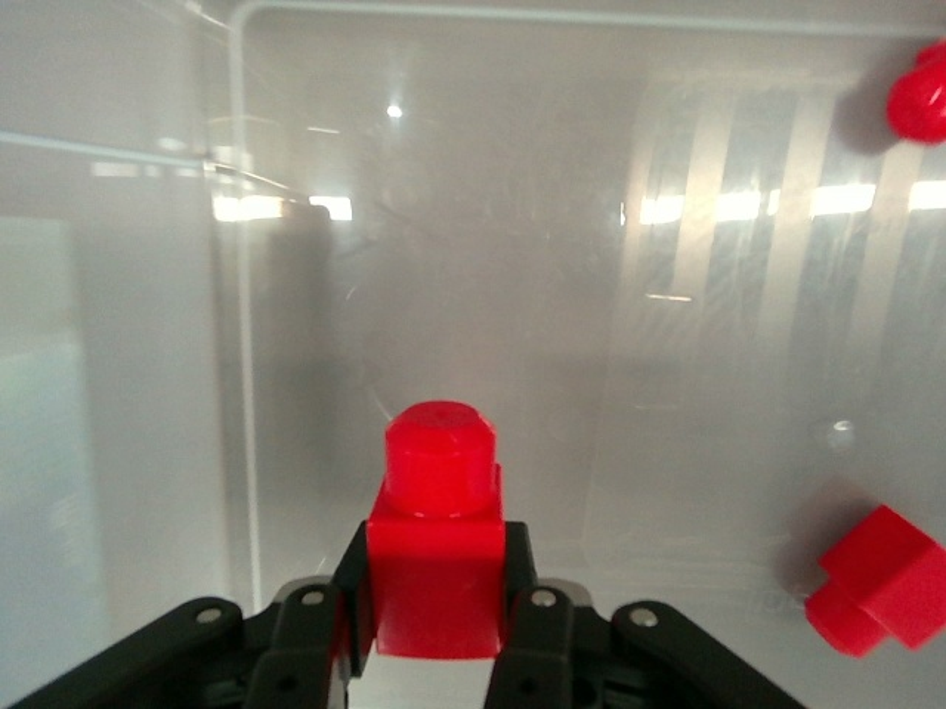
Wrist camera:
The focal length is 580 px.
I'm wondering whether the red block is less wide than 20 mm. Write 1 for yes and 0 for no.
0
Quick question, how long is the red block (mm)? Roughly is fine.
63 mm
Could you estimate how far the red block is from the camera (mm)? Roughly is fine.
133 mm
